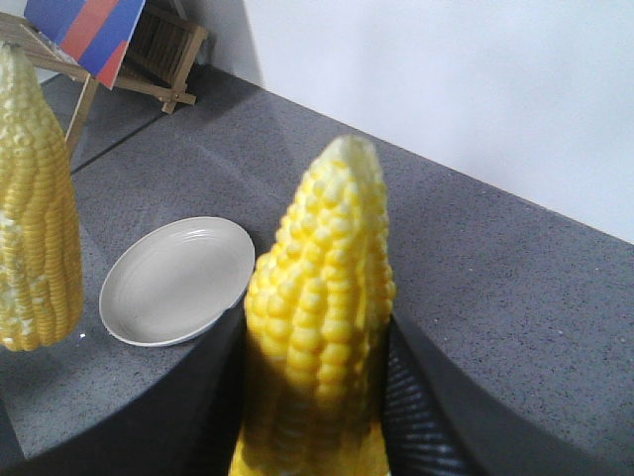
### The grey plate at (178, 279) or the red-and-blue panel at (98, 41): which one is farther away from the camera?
red-and-blue panel

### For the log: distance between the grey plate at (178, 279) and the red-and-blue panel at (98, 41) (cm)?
45.6

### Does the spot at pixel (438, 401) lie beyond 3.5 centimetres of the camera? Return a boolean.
true

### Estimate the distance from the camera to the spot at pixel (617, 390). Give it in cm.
43.1

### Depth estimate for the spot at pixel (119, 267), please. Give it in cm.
66.5

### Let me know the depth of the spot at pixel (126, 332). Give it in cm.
59.4

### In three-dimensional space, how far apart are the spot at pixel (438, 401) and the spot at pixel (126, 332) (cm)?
58.2

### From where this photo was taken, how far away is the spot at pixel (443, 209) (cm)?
62.2

